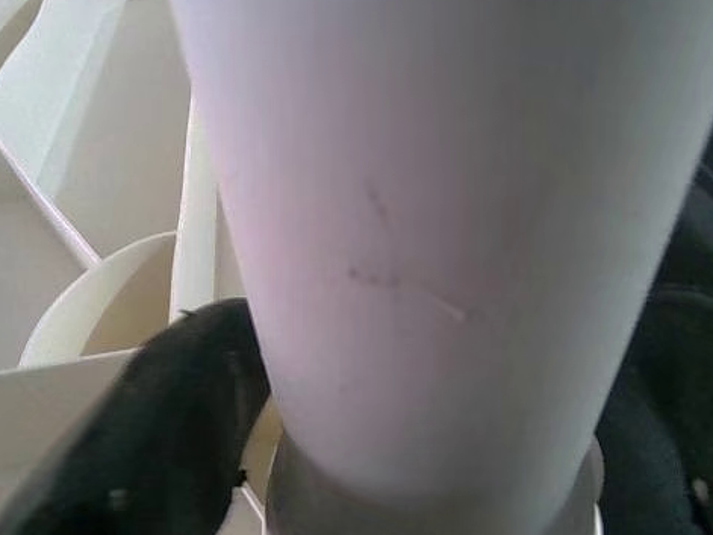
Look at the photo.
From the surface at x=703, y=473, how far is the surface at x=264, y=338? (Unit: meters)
Roughly 0.053 m
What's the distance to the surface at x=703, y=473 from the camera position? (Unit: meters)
Roughly 0.067 m
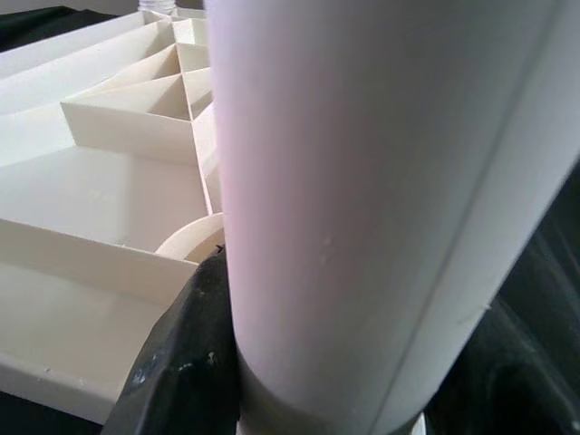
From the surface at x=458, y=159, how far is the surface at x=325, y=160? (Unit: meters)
Roughly 0.015 m
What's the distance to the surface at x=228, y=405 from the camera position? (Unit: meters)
Roughly 0.063 m
